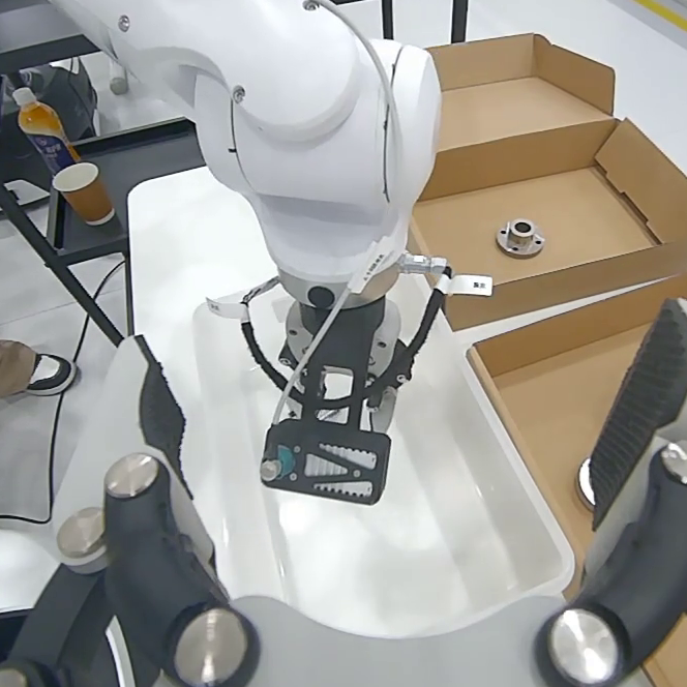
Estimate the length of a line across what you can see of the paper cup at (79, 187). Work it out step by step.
Real size ≈ 10.9 cm
Edge pixels: (71, 165), (94, 224)
Size in the image = √((94 − 71)² + (224 − 165)²) = 63 px
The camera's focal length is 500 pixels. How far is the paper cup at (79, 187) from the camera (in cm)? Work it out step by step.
Depth = focal length × real size / size in the image = 500 × 10.9 / 63 = 86.5 cm
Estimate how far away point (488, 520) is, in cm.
39.0
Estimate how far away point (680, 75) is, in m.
1.950
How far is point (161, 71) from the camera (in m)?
0.216
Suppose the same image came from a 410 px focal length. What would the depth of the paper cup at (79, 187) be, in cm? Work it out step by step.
Depth = focal length × real size / size in the image = 410 × 10.9 / 63 = 70.9 cm
